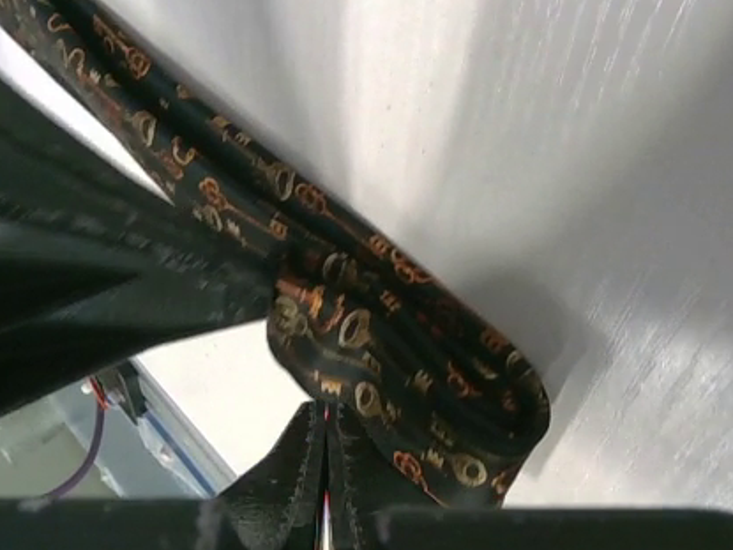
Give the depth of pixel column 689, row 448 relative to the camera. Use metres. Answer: 0.135 meters
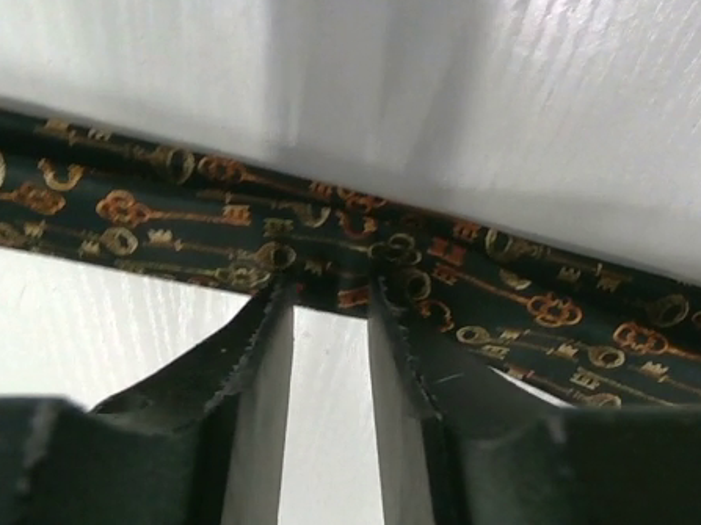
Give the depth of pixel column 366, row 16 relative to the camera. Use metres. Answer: 0.125 meters
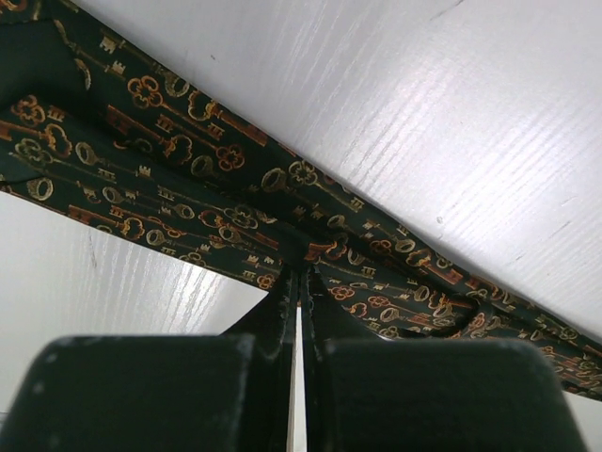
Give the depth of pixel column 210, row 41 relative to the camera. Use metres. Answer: 0.113 meters
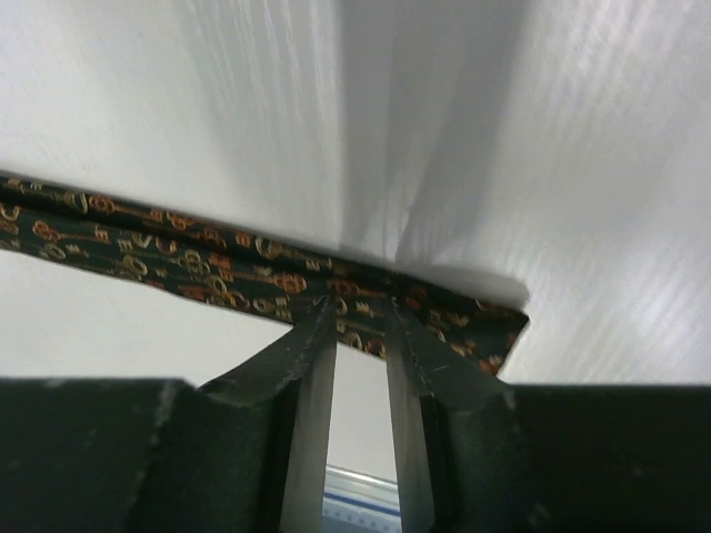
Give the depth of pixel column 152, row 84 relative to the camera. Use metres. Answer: 0.131 meters
